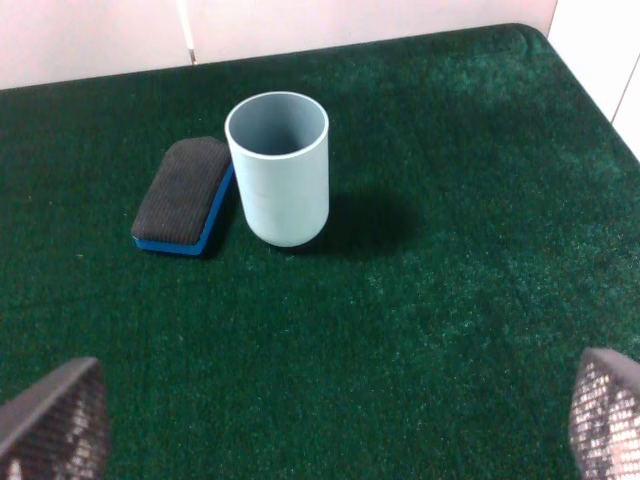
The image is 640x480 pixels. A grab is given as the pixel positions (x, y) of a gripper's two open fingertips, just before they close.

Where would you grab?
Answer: [[218, 161], [341, 149]]

